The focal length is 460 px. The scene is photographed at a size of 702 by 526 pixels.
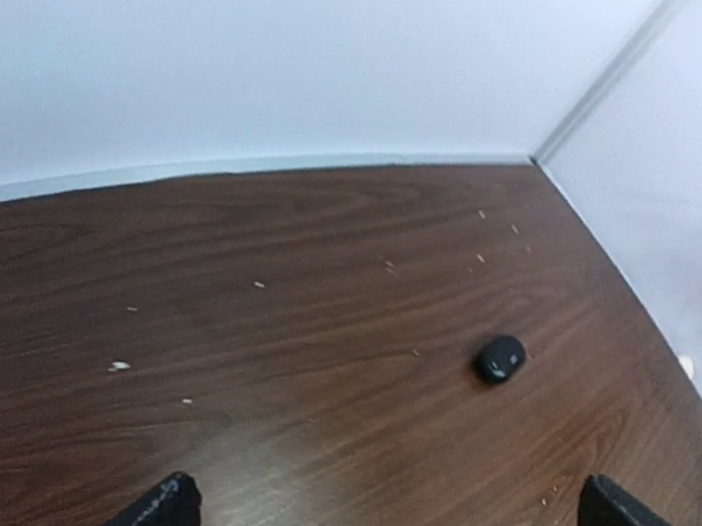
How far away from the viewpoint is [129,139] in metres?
0.386

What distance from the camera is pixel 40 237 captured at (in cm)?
32.6

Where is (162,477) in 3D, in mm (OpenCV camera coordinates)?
(-127, 141, 265)

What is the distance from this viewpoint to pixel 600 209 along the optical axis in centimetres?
76.0

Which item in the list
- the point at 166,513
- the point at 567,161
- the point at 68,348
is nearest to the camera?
the point at 166,513

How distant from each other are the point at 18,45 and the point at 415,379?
1.417 feet

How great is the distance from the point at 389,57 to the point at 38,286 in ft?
1.344

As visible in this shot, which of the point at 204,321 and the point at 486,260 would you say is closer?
the point at 204,321

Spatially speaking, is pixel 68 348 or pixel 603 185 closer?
pixel 68 348

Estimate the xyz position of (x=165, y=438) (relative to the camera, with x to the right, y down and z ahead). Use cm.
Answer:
(-12.9, 11.9, 28.2)

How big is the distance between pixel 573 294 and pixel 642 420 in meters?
0.202

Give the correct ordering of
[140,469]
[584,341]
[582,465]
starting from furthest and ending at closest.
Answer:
[584,341] → [582,465] → [140,469]

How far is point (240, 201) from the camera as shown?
1.447 feet

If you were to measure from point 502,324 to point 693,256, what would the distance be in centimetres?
44.0

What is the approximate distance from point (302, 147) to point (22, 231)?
316 mm

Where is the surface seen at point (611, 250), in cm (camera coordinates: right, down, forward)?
(48.3, -2.4, 75.6)

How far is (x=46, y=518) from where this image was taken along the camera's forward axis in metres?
0.214

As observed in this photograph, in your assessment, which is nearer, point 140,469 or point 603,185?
point 140,469

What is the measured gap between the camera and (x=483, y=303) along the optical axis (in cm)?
49.3

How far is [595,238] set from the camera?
2.360 ft

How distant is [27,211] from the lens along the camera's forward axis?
1.094ft

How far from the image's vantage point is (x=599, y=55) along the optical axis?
0.640 meters
